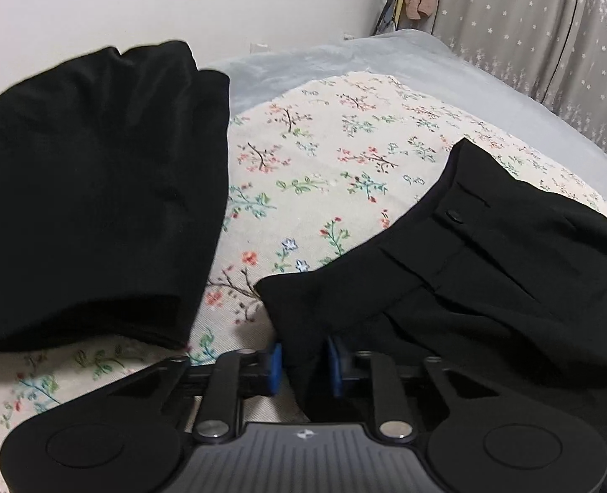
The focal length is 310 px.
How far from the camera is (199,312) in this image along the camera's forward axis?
0.167 meters

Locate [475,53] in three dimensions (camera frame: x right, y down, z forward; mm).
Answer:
(1149, -1329, 1559)

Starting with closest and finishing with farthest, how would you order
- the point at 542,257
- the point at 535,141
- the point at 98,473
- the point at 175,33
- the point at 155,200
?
the point at 98,473 → the point at 155,200 → the point at 542,257 → the point at 535,141 → the point at 175,33

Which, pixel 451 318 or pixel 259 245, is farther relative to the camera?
pixel 259 245

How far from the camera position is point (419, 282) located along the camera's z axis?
17.6 centimetres

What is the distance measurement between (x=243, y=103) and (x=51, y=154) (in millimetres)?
250

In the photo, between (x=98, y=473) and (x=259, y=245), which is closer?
(x=98, y=473)

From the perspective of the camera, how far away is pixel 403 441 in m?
0.053

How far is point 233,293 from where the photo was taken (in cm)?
17.8

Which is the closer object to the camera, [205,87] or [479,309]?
[479,309]

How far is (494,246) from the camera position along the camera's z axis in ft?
0.673

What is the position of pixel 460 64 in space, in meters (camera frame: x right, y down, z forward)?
(0.556, -0.663, 0.867)

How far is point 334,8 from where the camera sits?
1436mm

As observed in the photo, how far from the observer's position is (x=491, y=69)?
1546mm

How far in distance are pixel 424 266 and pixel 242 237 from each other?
120 mm

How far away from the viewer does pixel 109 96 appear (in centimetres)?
18.3

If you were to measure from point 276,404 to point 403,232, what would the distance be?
139 millimetres

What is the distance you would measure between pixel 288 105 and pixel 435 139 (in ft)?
0.612

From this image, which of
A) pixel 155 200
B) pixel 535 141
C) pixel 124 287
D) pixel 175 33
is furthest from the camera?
pixel 175 33

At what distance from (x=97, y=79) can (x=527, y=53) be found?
7.467 feet

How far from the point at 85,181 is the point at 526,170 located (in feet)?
1.608

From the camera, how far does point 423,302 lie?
16.9 centimetres

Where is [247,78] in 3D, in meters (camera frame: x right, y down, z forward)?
(-0.082, -0.246, 0.400)
